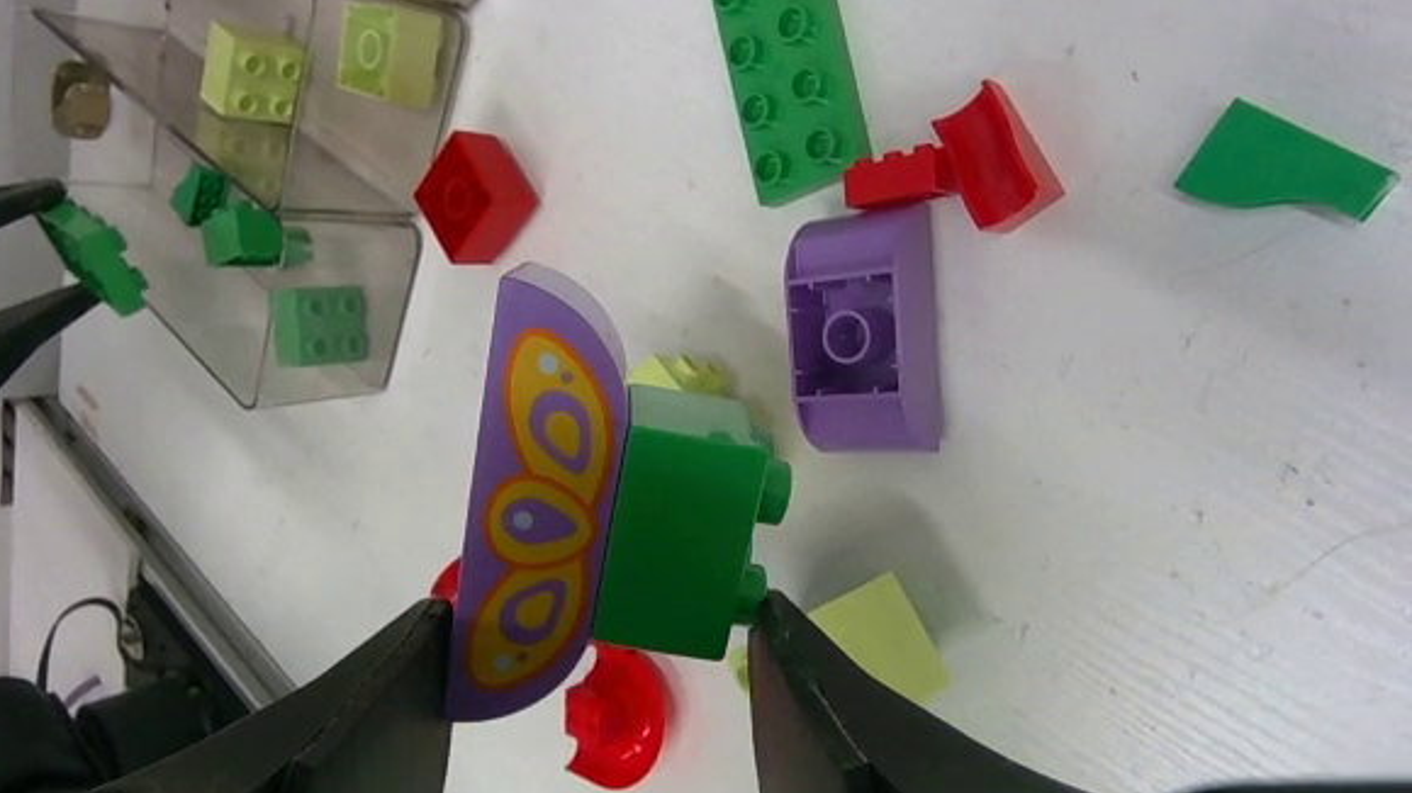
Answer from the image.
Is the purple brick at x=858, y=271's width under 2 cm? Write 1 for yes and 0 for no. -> 0
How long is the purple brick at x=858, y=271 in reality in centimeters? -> 5.7
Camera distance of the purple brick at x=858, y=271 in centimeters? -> 23.3
